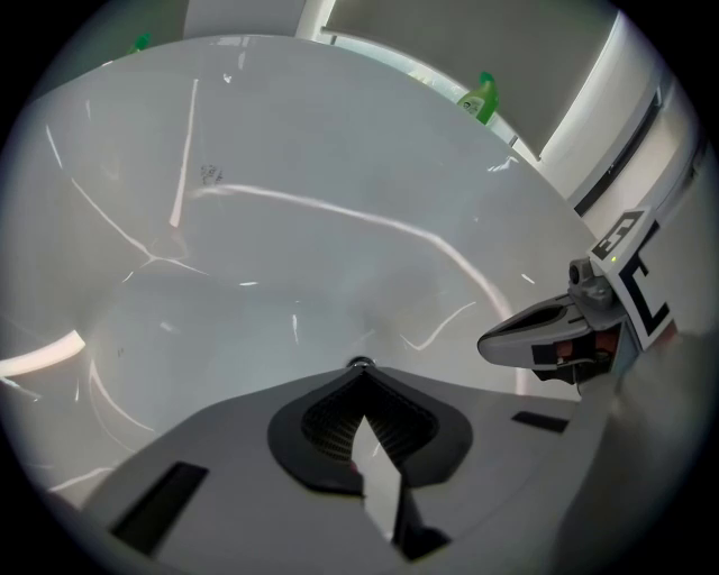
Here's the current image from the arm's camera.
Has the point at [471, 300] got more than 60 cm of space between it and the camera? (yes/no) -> No
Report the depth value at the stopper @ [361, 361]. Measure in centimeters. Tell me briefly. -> Along the camera's viewing axis, the stopper @ [361, 361] is 32.7 cm out.
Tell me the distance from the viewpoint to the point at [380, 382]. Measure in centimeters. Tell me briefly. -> Seen from the camera, the point at [380, 382] lies at a depth of 8.5 cm.
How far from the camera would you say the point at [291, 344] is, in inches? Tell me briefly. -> From where the picture was taken, the point at [291, 344] is about 11.6 in away.
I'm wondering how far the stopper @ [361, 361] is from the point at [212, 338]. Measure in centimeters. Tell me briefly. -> The point at [212, 338] and the stopper @ [361, 361] sit about 28.9 cm from each other.
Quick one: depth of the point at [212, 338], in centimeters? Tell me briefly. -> Along the camera's viewing axis, the point at [212, 338] is 24.5 cm out.
